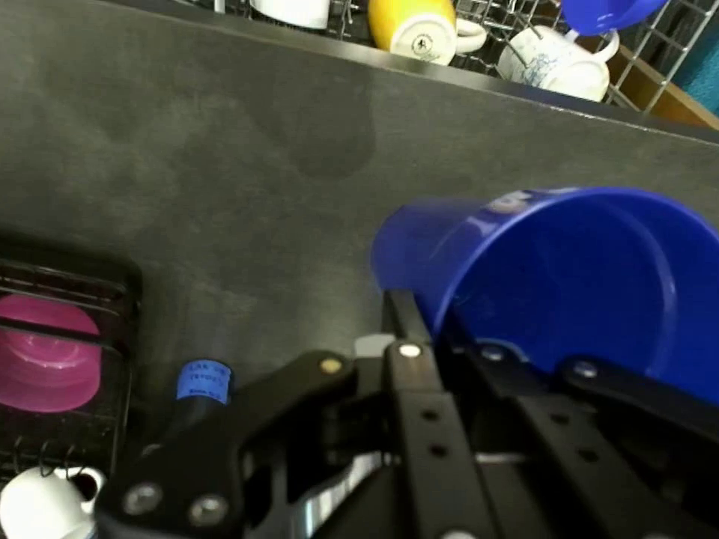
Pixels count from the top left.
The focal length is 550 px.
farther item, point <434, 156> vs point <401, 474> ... Point <434, 156>.
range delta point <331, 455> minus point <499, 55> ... -20.4 in.
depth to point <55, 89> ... 15.7 in.
